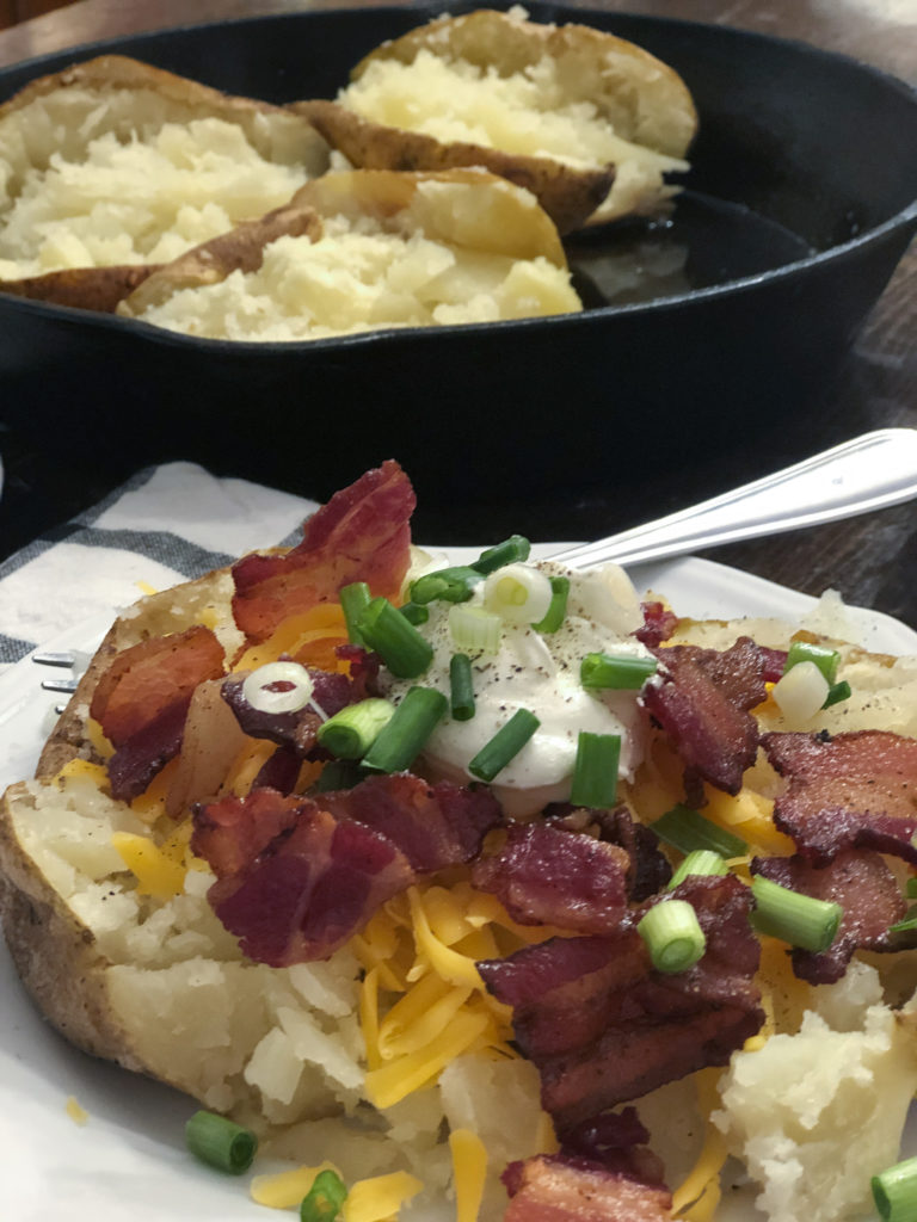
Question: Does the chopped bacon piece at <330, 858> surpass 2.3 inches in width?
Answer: no

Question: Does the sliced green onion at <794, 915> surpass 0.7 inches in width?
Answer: no

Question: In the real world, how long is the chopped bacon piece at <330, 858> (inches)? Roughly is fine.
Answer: I make the chopped bacon piece at <330, 858> about 2 inches.

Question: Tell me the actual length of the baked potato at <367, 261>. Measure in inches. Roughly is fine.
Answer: It measures roughly 4 inches.

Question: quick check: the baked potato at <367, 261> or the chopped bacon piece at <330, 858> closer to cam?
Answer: The chopped bacon piece.

